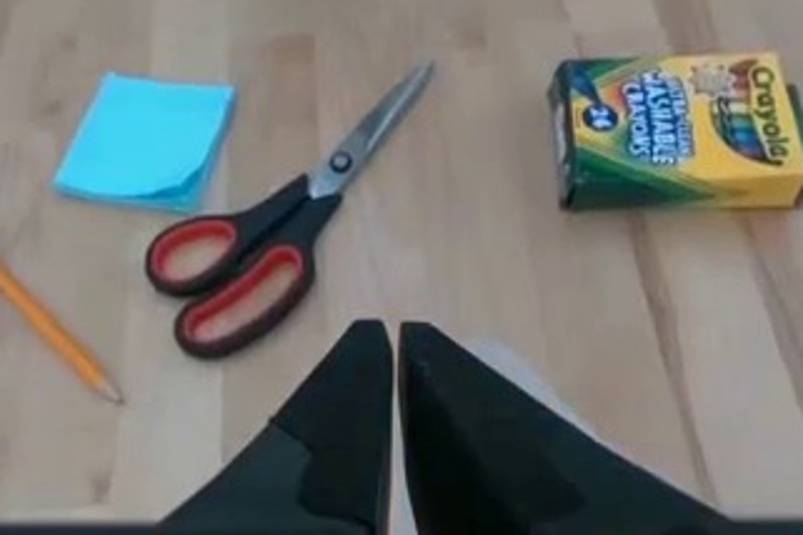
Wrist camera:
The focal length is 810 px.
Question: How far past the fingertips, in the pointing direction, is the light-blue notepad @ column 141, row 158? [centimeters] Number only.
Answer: 30.6

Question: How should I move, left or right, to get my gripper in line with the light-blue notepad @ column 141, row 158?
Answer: left

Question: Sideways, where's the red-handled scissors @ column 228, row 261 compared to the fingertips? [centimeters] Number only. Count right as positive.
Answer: -5.4

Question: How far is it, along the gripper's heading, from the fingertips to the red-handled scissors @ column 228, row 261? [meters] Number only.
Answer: 0.251

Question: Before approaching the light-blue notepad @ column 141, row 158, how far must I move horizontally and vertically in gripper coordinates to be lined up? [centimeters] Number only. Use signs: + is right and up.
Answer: [-10.4, -5.7]

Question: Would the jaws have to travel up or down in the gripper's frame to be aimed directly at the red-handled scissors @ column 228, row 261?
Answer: down

